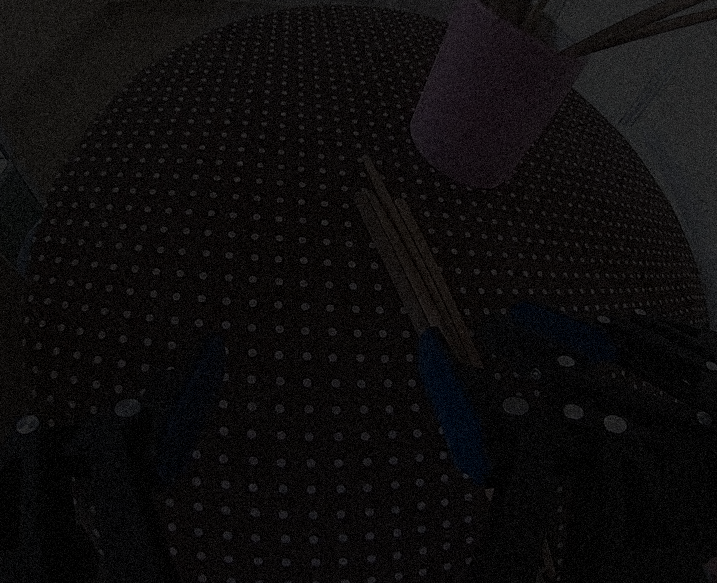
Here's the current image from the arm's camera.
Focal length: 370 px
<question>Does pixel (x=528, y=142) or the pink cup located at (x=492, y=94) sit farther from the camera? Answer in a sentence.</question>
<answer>In this photo, of pixel (x=528, y=142) and the pink cup located at (x=492, y=94), the more distant one is pixel (x=528, y=142).</answer>
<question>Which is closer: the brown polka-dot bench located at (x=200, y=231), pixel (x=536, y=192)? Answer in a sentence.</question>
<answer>The nearer to the camera, of the brown polka-dot bench located at (x=200, y=231) and pixel (x=536, y=192), is the brown polka-dot bench located at (x=200, y=231).</answer>
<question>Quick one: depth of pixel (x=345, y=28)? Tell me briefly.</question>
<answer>The z-distance from the camera to pixel (x=345, y=28) is 26.8 cm.</answer>
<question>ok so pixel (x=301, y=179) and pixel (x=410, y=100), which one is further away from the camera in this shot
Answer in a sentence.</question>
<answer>Checking pixel (x=301, y=179) against pixel (x=410, y=100), the farther from the camera turns out to be pixel (x=410, y=100).</answer>
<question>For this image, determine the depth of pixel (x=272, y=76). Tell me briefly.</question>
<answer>Pixel (x=272, y=76) has a depth from the camera of 21.8 cm.</answer>
